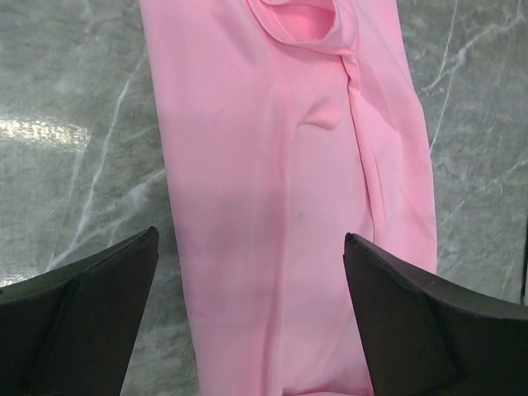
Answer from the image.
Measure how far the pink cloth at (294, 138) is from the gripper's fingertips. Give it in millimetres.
141
